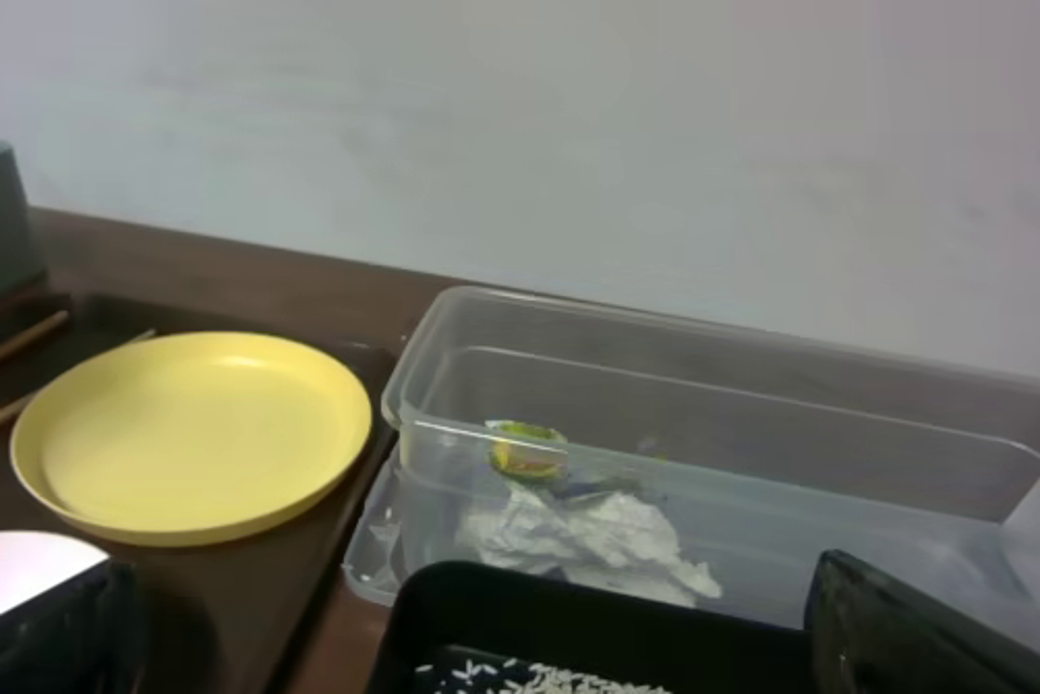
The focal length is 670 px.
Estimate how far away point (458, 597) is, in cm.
27.1
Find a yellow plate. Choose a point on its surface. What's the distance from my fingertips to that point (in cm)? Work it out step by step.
Where the fingertips would meet: pixel (460, 616), depth: about 9.5 cm
Yellow plate: pixel (189, 438), depth: about 37.9 cm
Ahead = object depth - fingertip depth = 37.9 - 9.5 = 28.4 cm
Right of the fingertips: about -15.4 cm
Down from the fingertips: about 0.4 cm
Distance = sqrt(ahead^2 + right^2 + down^2) = sqrt(28.4^2 + (-15.4)^2 + 0.4^2) = 32.3 cm
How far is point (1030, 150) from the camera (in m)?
0.476
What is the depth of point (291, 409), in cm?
40.9
